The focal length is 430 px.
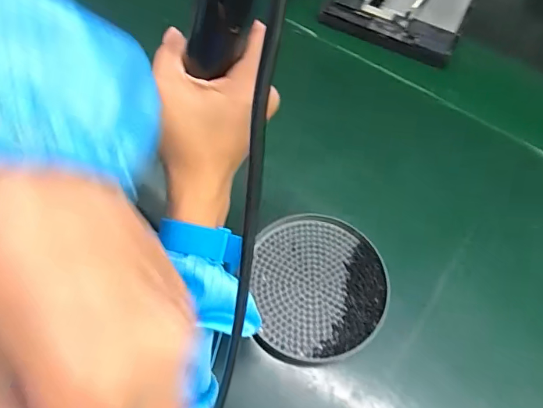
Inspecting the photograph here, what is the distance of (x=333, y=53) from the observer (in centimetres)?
46.9

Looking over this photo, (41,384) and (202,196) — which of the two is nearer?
(41,384)

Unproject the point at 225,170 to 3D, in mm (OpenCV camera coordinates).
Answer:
(-28, -20, 259)

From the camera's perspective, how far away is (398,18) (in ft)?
1.558

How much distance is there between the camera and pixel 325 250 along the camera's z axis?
347 millimetres

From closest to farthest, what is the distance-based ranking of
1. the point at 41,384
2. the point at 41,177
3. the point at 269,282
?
1. the point at 41,384
2. the point at 41,177
3. the point at 269,282

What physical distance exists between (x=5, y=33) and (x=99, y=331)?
11.3 centimetres

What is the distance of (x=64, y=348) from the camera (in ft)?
0.366

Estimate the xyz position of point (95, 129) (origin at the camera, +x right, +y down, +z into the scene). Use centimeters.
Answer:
(-6.4, -2.7, 15.4)

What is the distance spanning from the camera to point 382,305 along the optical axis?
12.66 inches

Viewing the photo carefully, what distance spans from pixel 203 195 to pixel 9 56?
131mm

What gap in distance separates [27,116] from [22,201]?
3.2 cm

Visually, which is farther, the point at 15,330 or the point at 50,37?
the point at 50,37

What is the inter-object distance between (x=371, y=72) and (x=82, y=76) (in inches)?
14.09

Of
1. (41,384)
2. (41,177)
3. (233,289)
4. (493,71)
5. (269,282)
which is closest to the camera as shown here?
(41,384)

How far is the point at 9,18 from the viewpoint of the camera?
0.503 ft

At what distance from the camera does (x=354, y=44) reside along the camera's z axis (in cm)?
47.8

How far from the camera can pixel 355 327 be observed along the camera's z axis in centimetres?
31.7

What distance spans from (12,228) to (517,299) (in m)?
0.359

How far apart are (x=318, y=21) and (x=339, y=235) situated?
265mm

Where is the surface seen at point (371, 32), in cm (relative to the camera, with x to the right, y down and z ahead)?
(11.0, -19.0, 47.1)

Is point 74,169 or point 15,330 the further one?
point 74,169

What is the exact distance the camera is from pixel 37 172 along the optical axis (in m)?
0.138
